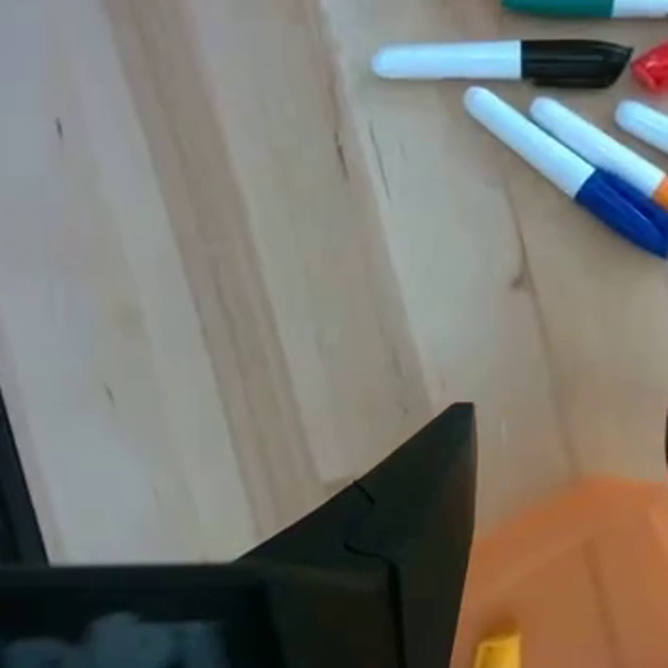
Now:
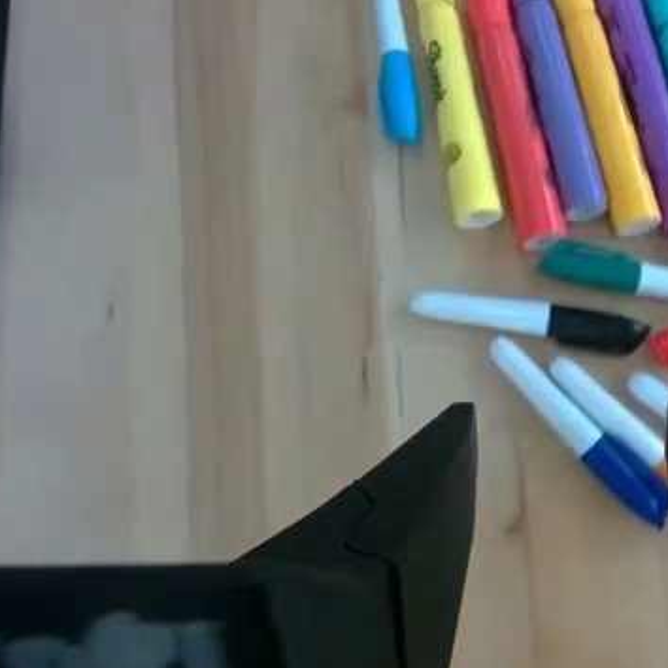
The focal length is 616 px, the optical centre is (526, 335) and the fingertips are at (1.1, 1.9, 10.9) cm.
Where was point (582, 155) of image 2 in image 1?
out of view
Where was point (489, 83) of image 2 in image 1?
out of view
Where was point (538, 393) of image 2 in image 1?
[522, 139]
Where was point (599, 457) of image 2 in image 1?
[593, 194]
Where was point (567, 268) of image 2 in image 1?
out of view
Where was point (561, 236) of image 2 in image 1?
out of view
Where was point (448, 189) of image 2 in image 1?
out of view
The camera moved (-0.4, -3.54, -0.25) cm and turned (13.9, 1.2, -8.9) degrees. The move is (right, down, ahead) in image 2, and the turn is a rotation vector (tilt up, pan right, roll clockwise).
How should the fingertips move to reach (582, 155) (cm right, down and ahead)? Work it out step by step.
Same point in image 1: out of view, so can't triangulate
Depth by eye ~ 23.3 cm
Right of the camera = (x - centre x) * depth / focal length = (582 - 526) * 23.3 / 616 = 2.1 cm
Down from the camera = (y - centre y) * depth / focal length = (155 - 335) * 23.3 / 616 = -6.8 cm
Offset = (right, down, depth) - fingertips = (2.1, -6.8, 23.3) - (1.1, 1.9, 10.9) = (1.0, -8.7, 12.4) cm
Between the fingers? no
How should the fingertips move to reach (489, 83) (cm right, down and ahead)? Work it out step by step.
Same point in image 1: out of view, so can't triangulate
Depth by eye ~ 24.0 cm
Right of the camera = (x - centre x) * depth / focal length = (489 - 526) * 24.0 / 616 = -1.4 cm
Down from the camera = (y - centre y) * depth / focal length = (83 - 335) * 24.0 / 616 = -9.8 cm
Offset = (right, down, depth) - fingertips = (-1.4, -9.8, 24.0) - (1.1, 1.9, 10.9) = (-2.5, -11.7, 13.1) cm
Between the fingers? no
